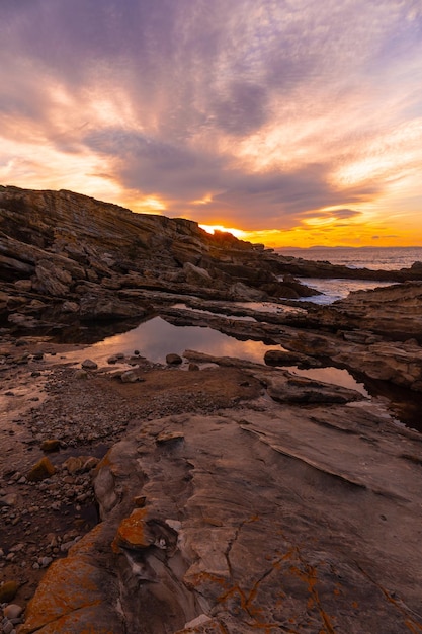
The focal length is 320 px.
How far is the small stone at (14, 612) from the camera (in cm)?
598.0
